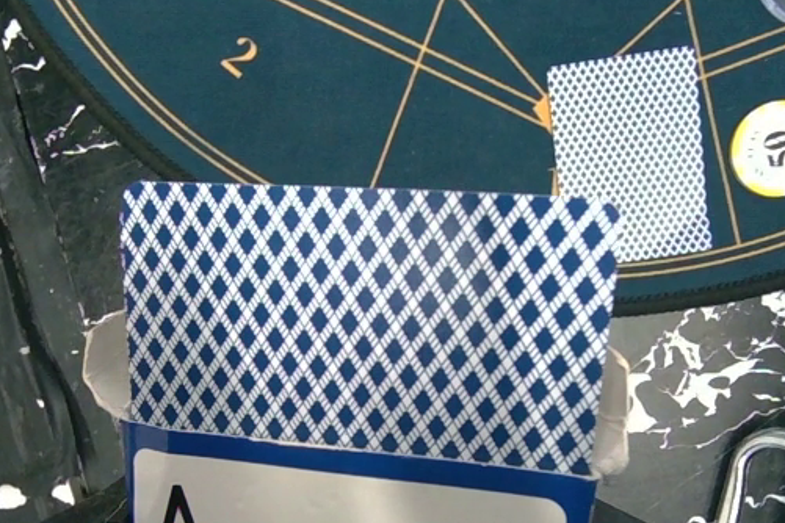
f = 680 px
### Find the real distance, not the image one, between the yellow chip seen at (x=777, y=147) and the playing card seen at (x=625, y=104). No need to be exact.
About 7 cm.

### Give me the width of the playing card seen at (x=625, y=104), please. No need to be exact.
About 6 cm, judging by the image.

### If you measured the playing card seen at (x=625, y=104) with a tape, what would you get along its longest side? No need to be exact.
9 cm or so.

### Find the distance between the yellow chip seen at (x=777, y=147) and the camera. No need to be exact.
Somewhere near 29 cm.

